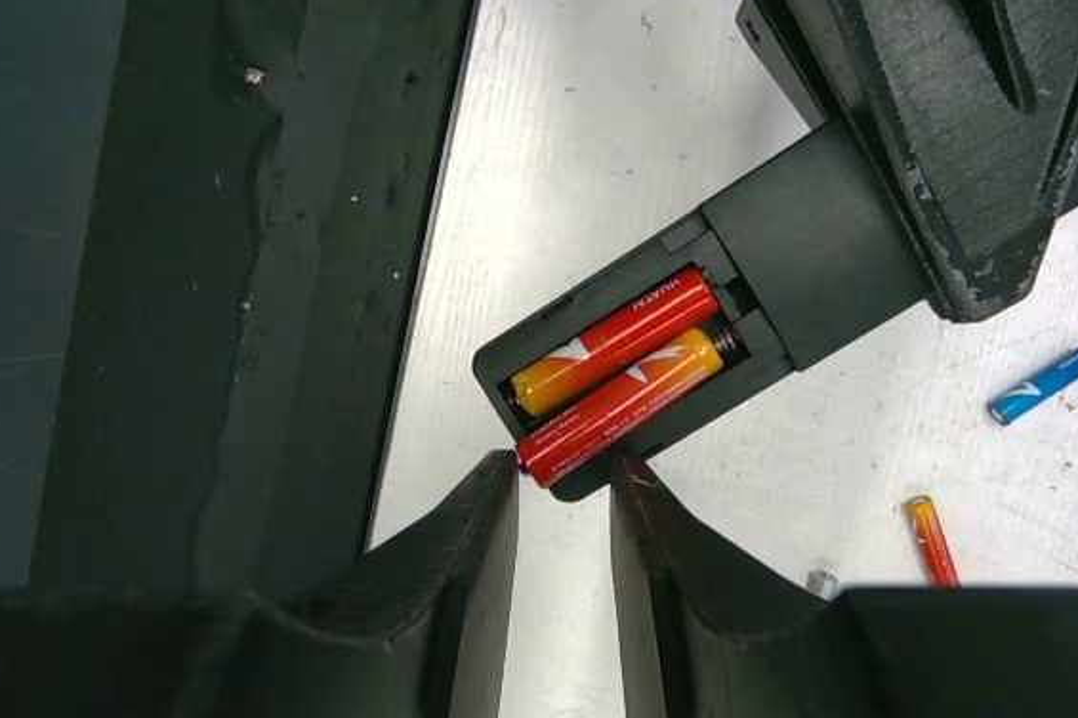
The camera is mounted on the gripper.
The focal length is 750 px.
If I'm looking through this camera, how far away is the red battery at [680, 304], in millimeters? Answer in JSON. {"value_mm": 142}
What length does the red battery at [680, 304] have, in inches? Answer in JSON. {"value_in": 1.7}
